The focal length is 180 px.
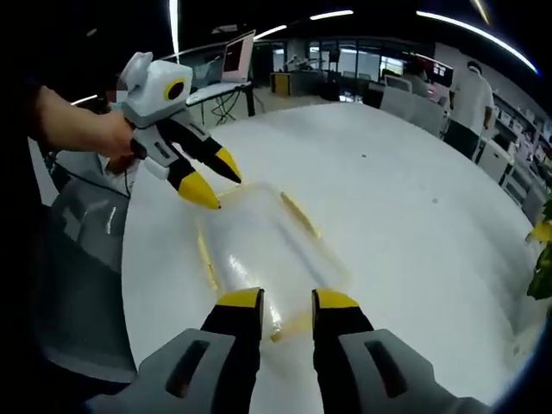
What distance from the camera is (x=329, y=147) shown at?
45.6cm

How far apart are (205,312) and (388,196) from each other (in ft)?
1.191

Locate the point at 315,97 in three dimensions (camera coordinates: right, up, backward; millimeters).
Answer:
(837, 2863, -3999)

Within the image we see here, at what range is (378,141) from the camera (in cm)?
50.1

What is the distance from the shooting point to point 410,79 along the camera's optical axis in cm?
128.4

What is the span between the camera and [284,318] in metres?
0.182

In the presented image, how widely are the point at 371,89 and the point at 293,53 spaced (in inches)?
90.23

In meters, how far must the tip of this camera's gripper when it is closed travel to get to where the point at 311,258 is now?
0.113

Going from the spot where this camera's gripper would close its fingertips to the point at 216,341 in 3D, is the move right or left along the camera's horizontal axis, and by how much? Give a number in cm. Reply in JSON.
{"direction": "left", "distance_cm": 3.6}

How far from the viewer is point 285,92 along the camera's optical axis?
13.264 ft

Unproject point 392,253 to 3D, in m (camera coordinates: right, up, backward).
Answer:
(0.163, -0.064, -0.230)

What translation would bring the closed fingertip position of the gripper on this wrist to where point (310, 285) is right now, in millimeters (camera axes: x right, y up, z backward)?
(24, -37, -83)

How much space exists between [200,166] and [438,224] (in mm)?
552

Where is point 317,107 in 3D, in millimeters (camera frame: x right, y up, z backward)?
(175, 508, -793)

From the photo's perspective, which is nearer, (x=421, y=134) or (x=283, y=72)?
(x=421, y=134)

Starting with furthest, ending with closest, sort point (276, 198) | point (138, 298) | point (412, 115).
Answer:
point (412, 115), point (276, 198), point (138, 298)

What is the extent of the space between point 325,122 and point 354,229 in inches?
19.94

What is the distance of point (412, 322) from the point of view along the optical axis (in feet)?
0.505

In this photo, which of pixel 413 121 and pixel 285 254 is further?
pixel 413 121

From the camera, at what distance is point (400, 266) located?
0.213 meters

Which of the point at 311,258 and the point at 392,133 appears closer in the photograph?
the point at 311,258

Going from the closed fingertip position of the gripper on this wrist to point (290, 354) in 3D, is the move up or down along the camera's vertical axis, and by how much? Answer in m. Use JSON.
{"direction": "down", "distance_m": 0.100}

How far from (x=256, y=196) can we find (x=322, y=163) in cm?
17.4

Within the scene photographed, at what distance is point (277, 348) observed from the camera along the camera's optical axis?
157 mm

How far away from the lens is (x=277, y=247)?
0.826ft

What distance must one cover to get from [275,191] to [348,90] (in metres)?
4.662

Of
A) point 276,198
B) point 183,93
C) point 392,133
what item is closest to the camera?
point 183,93
